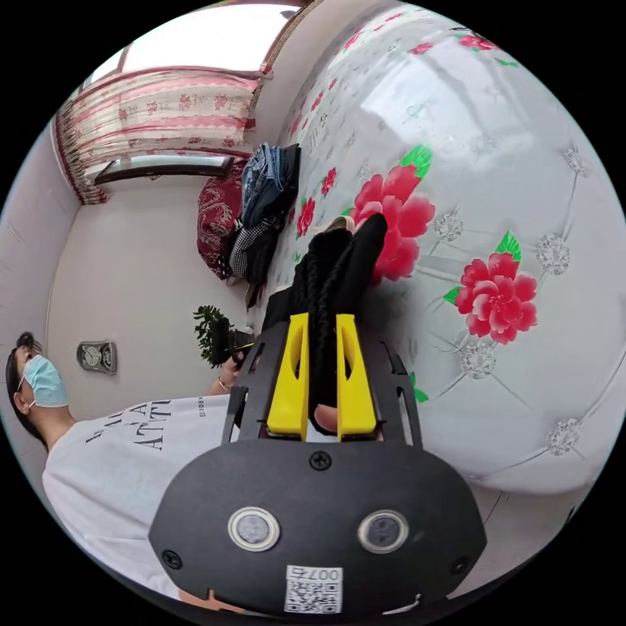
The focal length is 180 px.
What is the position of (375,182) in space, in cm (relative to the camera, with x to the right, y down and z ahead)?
(13.5, -31.2, 33.7)

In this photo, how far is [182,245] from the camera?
6.371 ft

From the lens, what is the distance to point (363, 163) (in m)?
0.370

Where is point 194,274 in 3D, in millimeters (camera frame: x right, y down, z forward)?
(-1567, -584, 2027)

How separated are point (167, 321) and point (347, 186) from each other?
95.12 inches

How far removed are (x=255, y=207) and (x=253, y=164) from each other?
28.8cm

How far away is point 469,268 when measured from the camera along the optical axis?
17.8 centimetres

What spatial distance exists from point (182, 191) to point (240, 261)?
6.683 feet

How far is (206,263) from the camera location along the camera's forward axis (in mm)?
2086

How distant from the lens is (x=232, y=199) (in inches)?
66.59

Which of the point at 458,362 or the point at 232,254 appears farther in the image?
the point at 232,254

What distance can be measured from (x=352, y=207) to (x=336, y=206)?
0.323ft

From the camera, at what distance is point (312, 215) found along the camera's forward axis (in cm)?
67.1

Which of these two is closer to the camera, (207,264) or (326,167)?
(326,167)

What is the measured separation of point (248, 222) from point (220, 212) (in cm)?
94.3

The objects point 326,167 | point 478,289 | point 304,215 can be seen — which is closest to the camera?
point 478,289

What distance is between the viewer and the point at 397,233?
29.3cm

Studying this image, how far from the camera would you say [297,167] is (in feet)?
2.975

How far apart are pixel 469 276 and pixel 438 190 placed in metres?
0.149

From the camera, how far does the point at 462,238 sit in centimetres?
18.4

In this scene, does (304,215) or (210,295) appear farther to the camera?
(210,295)

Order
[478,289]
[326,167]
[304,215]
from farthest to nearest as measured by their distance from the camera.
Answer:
[304,215] → [326,167] → [478,289]

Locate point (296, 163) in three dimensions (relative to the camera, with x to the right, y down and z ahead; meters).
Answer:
(-0.121, -0.962, 0.888)
